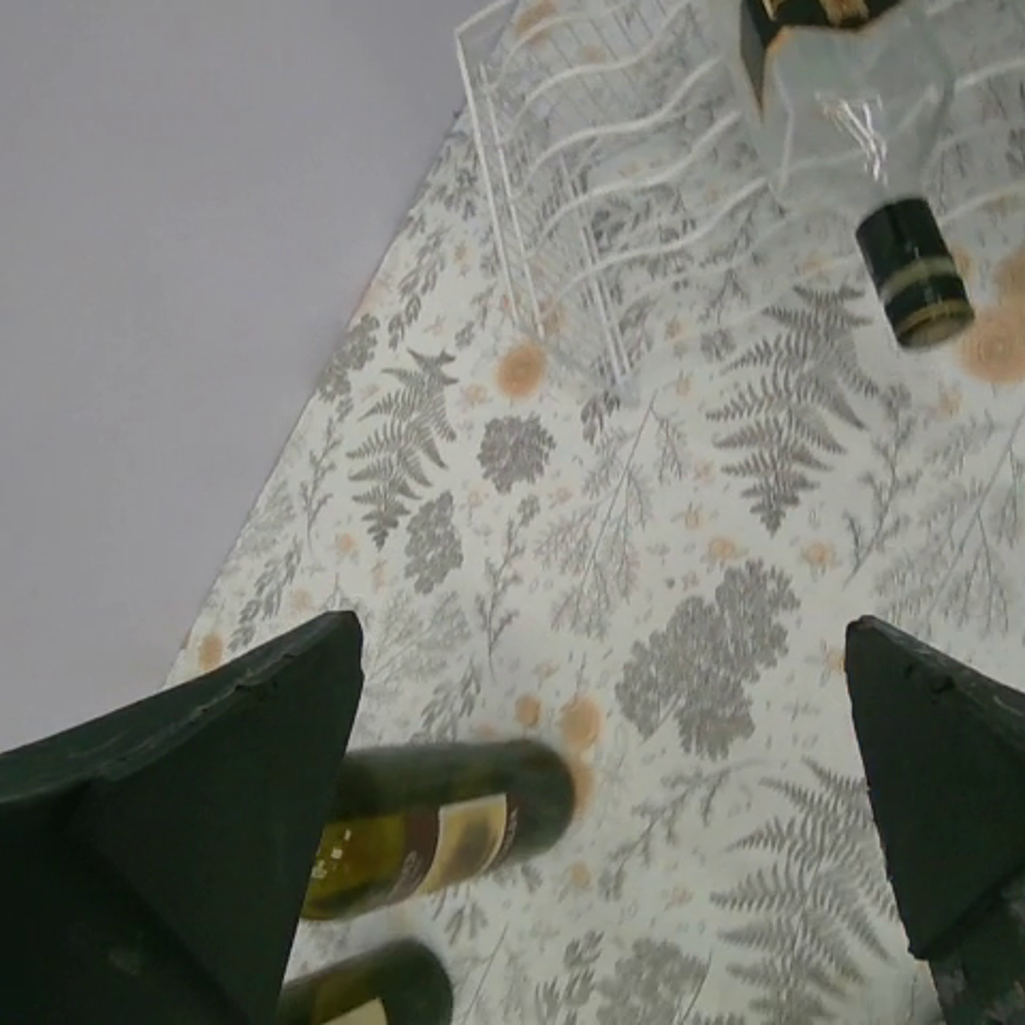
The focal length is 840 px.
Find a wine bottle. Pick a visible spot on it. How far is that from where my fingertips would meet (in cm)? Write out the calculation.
Where the fingertips would meet: pixel (598, 628), depth ≈ 14.9 cm
Wine bottle: pixel (842, 80), depth ≈ 31.0 cm
Ahead = object depth - fingertip depth = 31.0 - 14.9 = 16.1 cm
Right of the fingertips ≈ 8.9 cm
Down from the fingertips ≈ -18.5 cm
Distance = √(ahead² + right² + down²) = √(16.1² + 8.9² + (-18.5)²) = 26.1 cm
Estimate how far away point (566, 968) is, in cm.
50.2
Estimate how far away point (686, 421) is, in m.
0.536
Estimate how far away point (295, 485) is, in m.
0.679
